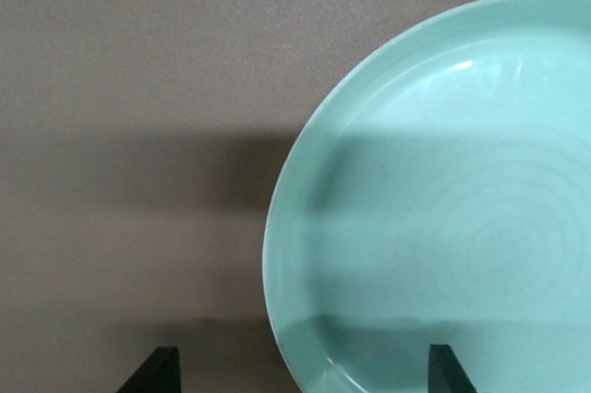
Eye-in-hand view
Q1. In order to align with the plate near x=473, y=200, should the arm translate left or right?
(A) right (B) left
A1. (A)

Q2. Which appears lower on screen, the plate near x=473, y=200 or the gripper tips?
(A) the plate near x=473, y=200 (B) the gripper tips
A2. (B)

